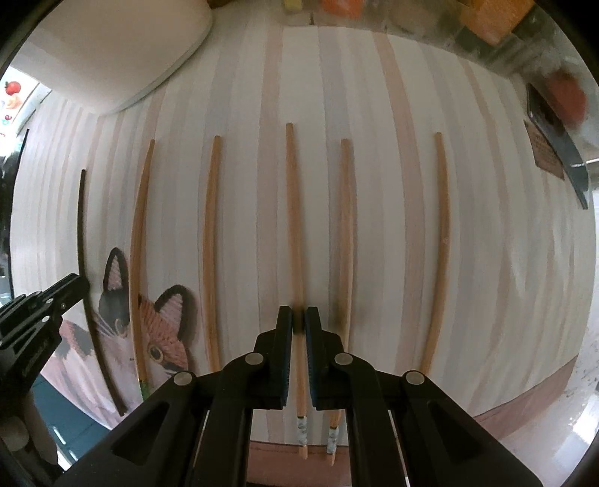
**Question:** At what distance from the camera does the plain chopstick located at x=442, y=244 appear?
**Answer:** Around 11.0 centimetres.

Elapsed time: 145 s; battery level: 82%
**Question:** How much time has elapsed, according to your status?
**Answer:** The elapsed time is 145 s.

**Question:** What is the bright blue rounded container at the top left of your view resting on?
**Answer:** The container is white, not blue; it rests on the striped surface.

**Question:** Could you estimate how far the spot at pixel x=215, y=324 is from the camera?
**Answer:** About 12.6 centimetres.

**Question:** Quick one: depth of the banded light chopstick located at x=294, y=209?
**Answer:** Close to 11.9 centimetres.

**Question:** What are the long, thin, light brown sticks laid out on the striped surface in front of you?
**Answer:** Wooden chopsticks

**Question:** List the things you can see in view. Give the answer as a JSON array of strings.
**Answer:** ["light brown chopsticks", "dark chopstick", "striped surface with a cat picture", "white rounded container", "clear plastic container", "black gripper fingers"]

